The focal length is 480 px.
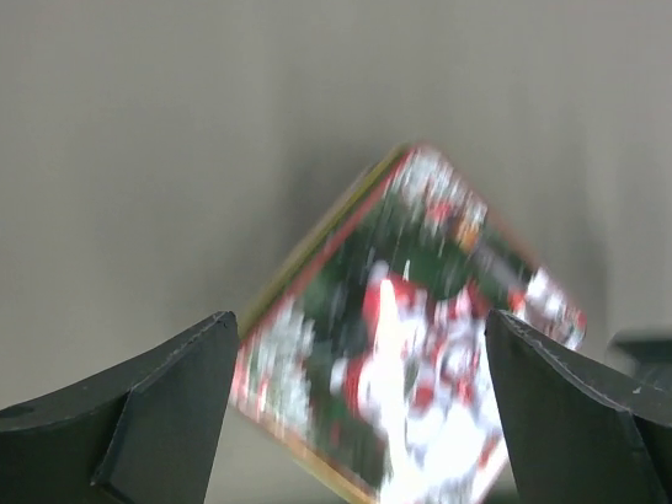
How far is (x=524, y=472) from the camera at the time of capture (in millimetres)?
111

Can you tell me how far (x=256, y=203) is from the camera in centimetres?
30.1

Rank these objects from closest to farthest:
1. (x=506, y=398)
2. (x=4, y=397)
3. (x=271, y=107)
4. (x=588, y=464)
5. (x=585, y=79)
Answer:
(x=588, y=464)
(x=506, y=398)
(x=4, y=397)
(x=271, y=107)
(x=585, y=79)

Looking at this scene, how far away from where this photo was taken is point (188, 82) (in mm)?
293

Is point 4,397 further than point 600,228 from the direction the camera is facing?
No

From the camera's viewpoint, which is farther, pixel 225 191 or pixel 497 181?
pixel 497 181

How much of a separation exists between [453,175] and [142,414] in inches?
8.55

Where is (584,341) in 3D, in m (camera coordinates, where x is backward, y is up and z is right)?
(-0.372, -0.071, 0.198)

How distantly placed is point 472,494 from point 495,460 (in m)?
0.023

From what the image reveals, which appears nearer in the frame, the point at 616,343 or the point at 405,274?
the point at 405,274

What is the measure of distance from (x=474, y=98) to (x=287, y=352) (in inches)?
9.33

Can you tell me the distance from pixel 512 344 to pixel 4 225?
0.264m

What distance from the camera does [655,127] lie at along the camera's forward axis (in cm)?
40.8

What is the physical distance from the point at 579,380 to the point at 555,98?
0.349 metres

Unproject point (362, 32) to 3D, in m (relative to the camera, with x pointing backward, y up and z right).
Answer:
(-0.329, 0.150, 0.018)

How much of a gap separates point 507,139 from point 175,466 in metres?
0.333

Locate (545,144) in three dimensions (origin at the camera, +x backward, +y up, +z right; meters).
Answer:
(-0.371, 0.085, 0.165)

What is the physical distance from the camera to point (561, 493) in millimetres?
90

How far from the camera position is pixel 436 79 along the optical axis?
345mm

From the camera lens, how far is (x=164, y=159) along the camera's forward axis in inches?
11.28

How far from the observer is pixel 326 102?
1.047 feet

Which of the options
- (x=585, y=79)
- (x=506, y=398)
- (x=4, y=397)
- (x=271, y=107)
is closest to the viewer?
(x=506, y=398)

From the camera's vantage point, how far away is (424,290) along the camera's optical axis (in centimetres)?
26.0
